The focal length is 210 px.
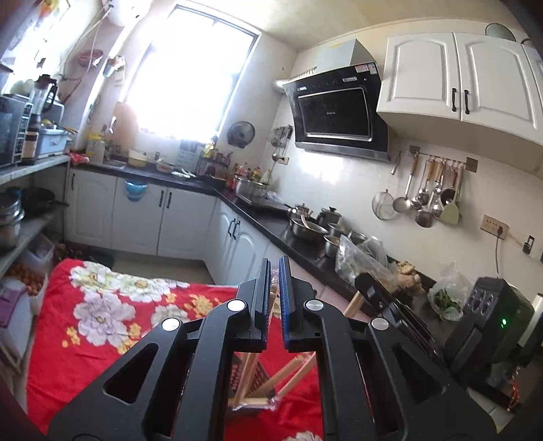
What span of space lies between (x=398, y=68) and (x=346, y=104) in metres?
0.44

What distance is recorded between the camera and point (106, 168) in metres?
1.12

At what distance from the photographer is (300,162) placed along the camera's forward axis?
176.5cm

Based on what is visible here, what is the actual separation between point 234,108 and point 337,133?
123.5cm

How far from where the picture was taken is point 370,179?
1181 mm

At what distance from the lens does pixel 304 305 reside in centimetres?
7.8

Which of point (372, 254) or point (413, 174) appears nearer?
point (372, 254)

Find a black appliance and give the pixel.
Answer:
[492,315]

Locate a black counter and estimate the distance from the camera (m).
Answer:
(295,244), 0.889 m

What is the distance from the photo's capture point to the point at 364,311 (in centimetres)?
52.8

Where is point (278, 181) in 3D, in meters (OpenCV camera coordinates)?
(0.067, -0.330, 1.988)

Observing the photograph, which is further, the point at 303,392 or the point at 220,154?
the point at 220,154

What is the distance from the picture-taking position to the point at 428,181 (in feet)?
2.82

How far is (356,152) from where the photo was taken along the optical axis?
3.956ft

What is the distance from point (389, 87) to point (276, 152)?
139.3cm

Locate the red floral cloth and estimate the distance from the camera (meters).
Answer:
[101, 305], 0.346 meters

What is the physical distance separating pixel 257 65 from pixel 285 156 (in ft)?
3.94

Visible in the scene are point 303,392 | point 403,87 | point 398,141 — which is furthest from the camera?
point 398,141

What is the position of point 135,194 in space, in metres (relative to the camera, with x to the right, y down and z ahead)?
(-0.939, -0.154, 1.228)

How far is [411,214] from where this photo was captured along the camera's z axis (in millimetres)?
940
